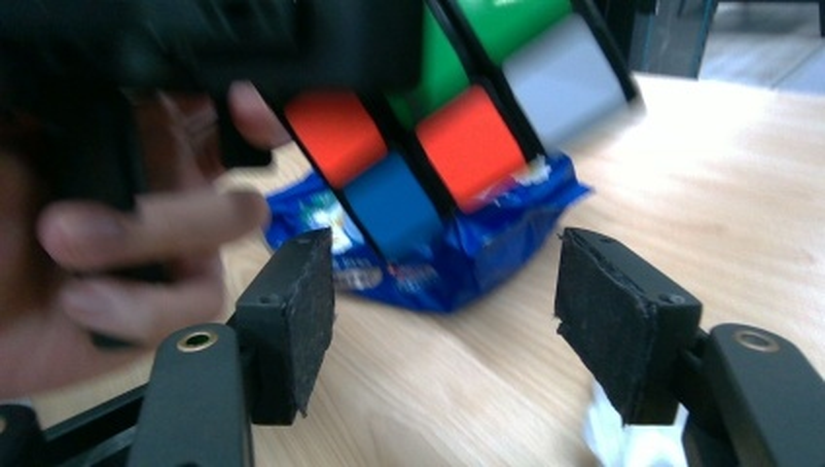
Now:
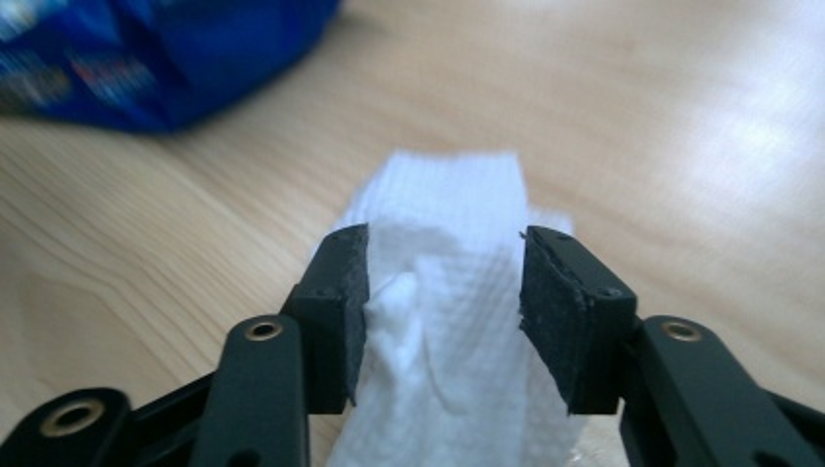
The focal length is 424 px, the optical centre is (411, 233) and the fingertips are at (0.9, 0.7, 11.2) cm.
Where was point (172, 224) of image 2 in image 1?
[459, 384]
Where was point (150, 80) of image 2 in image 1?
[438, 279]
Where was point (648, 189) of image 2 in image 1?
out of view
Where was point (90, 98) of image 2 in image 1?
[392, 286]
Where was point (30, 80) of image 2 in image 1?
[357, 273]
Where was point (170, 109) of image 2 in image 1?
[454, 301]
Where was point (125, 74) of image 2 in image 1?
[421, 275]
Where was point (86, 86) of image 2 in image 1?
[395, 280]
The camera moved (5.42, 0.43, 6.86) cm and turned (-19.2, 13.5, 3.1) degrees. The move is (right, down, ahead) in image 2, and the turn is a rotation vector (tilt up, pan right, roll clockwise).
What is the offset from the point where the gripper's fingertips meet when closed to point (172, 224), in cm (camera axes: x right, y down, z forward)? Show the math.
Same point in image 1: (459, 384)
Lens distortion: small
Without the rotation = (459, 384) rotated by (19.2, -13.5, -3.1) degrees = (362, 235)
Parallax in x = 362 - 172 = 190 px
Pixels from centre = 362 - 411 = -49 px
Depth = (focal length * move right - pixels from centre * move ahead) / parallax = (424 * 5.42 - (-49) * 6.86) / 190 = (2298.08 - (-336.14)) / 190 = 2634.22 / 190 = 13.9 cm
Right of the camera = (x - centre x) * depth / focal length = (172 - 411) * 13.9 / 424 = -7.8 cm
Down from the camera = (y - centre y) * depth / focal length = (224 - 233) * 13.9 / 424 = -0.3 cm
Offset = (right, down, depth) - fingertips = (-7.8, -0.3, 13.9) - (0.9, 0.7, 11.2) = (-8.7, -1.0, 2.7) cm
Is that point where the fingertips would close? no
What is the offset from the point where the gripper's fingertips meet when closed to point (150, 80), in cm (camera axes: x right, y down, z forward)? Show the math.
Same point in image 1: (438, 279)
Lens distortion: small
Without the rotation = (438, 279) rotated by (19.2, -13.5, -3.1) degrees = (334, 135)
Parallax in x = 334 - 150 = 184 px
Pixels from centre = 334 - 411 = -77 px
Depth = (focal length * move right - pixels from centre * move ahead) / parallax = (424 * 5.42 - (-77) * 6.86) / 184 = (2298.08 - (-528.22)) / 184 = 2826.3 / 184 = 15.4 cm
Right of the camera = (x - centre x) * depth / focal length = (150 - 411) * 15.4 / 424 = -9.5 cm
Down from the camera = (y - centre y) * depth / focal length = (80 - 233) * 15.4 / 424 = -5.6 cm
Offset = (right, down, depth) - fingertips = (-9.5, -5.6, 15.4) - (0.9, 0.7, 11.2) = (-10.4, -6.3, 4.2) cm
Is that point where the fingertips would close? no
